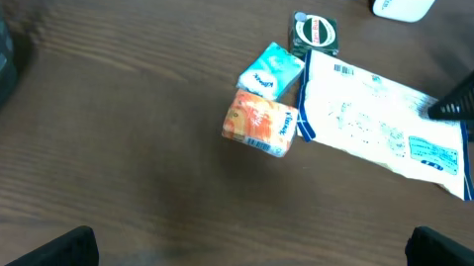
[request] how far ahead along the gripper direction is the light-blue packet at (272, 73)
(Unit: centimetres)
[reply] It's 29.4 centimetres.
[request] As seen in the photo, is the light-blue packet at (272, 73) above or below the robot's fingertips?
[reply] In the photo, the light-blue packet at (272, 73) is above the robot's fingertips.
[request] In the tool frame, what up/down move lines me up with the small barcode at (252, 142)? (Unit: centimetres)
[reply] Shift 9.2 centimetres down.
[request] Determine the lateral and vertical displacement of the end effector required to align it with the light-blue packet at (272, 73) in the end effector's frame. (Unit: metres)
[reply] You'd move 0.026 metres right and 0.032 metres down.
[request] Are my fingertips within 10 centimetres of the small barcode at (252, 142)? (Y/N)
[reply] N
